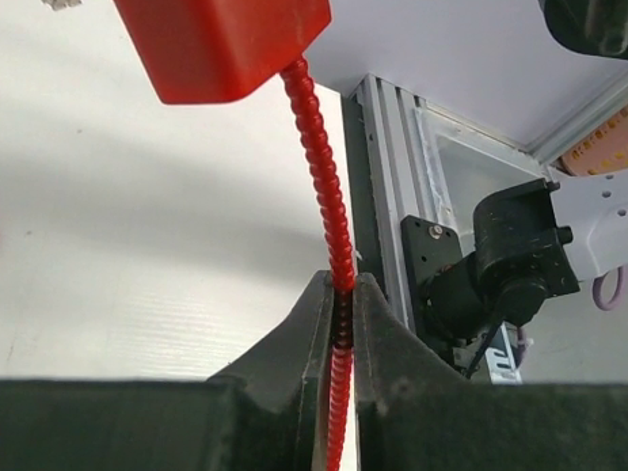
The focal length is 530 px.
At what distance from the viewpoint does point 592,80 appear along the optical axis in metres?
0.658

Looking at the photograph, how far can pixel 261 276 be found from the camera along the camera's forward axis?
1.344 feet

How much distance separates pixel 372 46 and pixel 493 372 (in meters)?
0.388

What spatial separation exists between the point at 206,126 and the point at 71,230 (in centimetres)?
15.5

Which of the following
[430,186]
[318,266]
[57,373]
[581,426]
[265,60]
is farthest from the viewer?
[430,186]

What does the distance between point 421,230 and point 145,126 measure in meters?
0.269

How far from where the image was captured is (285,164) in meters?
0.487

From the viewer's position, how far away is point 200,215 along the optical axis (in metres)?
0.411

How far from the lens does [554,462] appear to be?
3.0 centimetres

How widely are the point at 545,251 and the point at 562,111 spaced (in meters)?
0.431

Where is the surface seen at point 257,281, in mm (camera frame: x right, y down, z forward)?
(-42, 35, 405)

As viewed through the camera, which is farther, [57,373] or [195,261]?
[195,261]

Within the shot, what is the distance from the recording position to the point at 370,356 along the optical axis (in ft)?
0.287

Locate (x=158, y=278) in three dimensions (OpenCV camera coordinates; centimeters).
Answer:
(-10.5, 2.9, 36.7)

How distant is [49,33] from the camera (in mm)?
433

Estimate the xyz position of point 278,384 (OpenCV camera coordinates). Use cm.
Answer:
(-0.5, 2.1, 7.5)

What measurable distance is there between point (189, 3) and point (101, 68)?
41.3 centimetres

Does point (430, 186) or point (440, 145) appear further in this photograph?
point (440, 145)

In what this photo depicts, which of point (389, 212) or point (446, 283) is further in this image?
point (389, 212)

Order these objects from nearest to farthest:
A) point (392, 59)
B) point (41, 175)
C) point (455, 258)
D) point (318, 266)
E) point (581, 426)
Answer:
point (581, 426) → point (41, 175) → point (318, 266) → point (455, 258) → point (392, 59)

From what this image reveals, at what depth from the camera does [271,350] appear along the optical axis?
0.091m

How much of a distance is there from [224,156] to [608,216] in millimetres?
303

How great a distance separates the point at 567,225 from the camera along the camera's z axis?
14.06 inches
